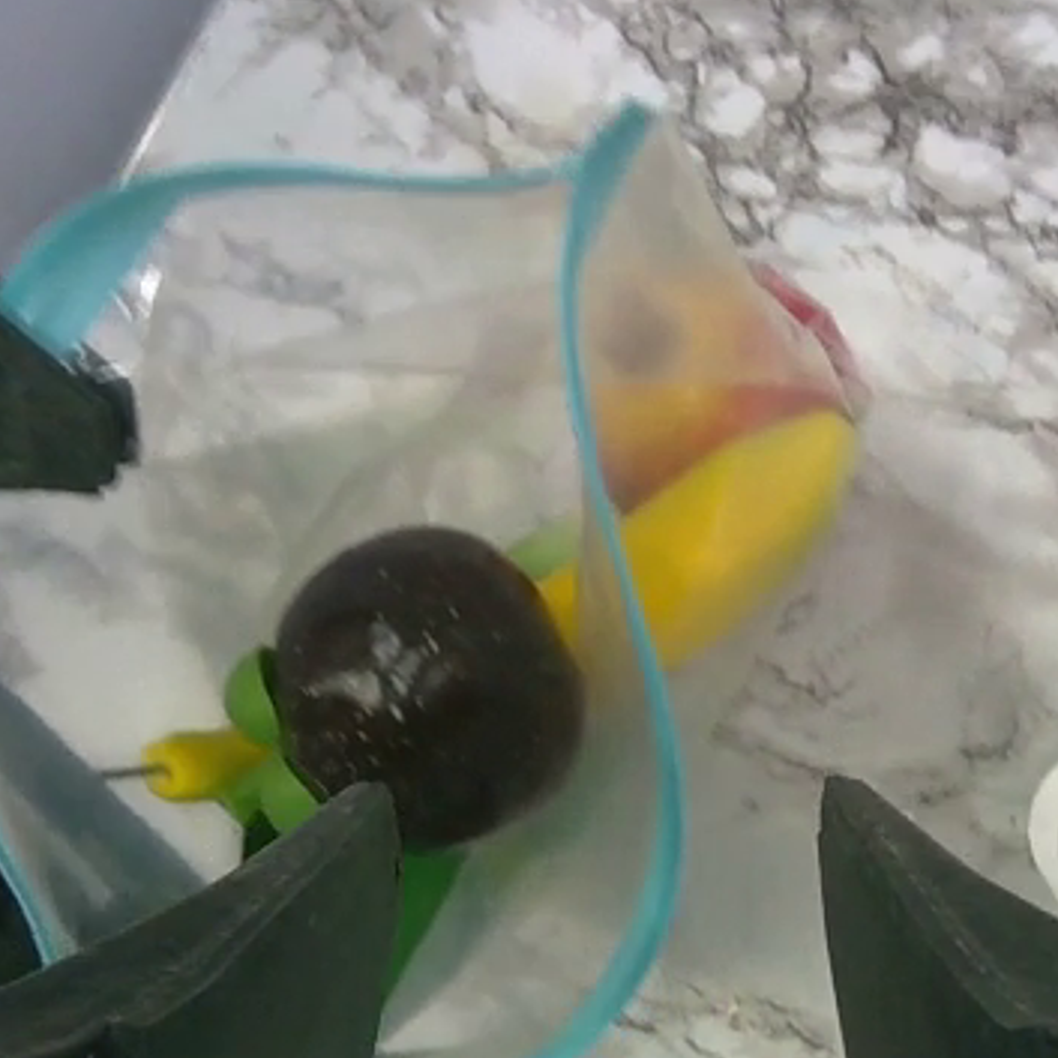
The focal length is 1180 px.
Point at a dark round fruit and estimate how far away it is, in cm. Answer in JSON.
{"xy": [427, 678], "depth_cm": 21.0}
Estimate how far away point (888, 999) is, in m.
0.10
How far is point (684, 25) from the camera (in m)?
0.45
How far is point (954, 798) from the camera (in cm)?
35.4
